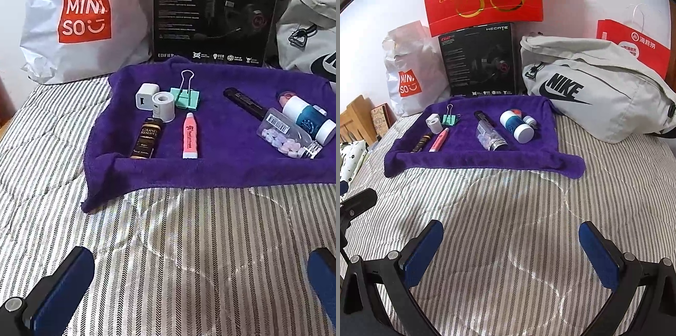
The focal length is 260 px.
Seen from the camera, the white tape roll at (163, 105) lies at a depth of 31 cm.
Seen from the camera, the black headset box at (215, 7) lies at a depth of 37 cm.
Seen from the camera, the dark brown tube at (145, 138) lies at a depth of 30 cm.
